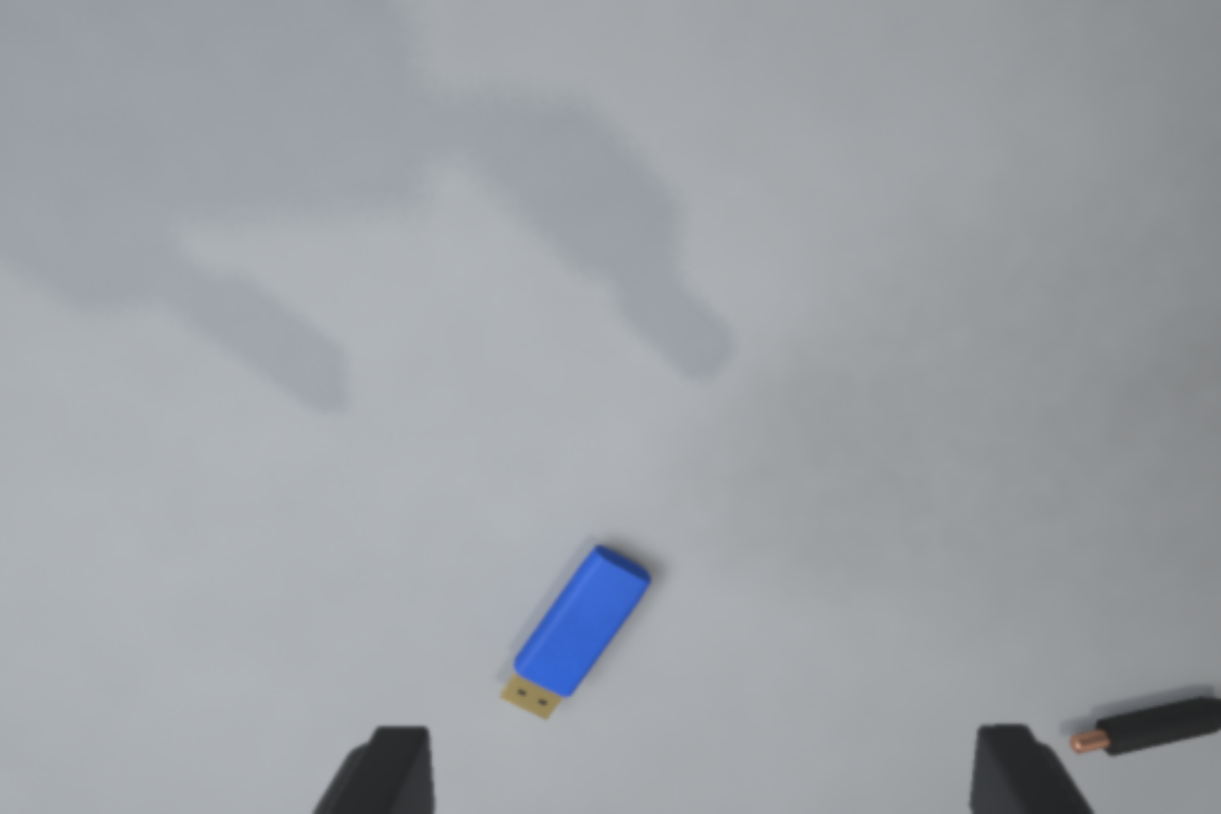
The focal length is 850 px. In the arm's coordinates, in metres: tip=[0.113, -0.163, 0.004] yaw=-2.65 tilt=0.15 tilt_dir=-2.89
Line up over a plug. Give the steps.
Plug: pixel (575, 631)
Where the gripper would land: (641, 502)
Error right in the image: about -0.018 m
Error up in the image: about -0.031 m
Image right, in the arm's axes = (cos(yaw), sin(yaw)) = (cos(-2.65), sin(-2.65)) = (-0.882, -0.472)
Image up, in the arm's axes = (-sin(yaw), cos(yaw)) = (0.472, -0.882)
Move = error right * image right + error up * image up = -0.018 * (-0.882, -0.472) + (-0.031) * (0.472, -0.882) = (0.001, 0.036) m
New position = tip + move = (0.113, -0.163) + (0.001, 0.036) = (0.114, -0.127) m
Length of the move = sqrt(0.001^2 + 0.036^2) = 0.036 m
Lined up to begin with (within 0.02 m)? 0.036 >= 0.02, so no
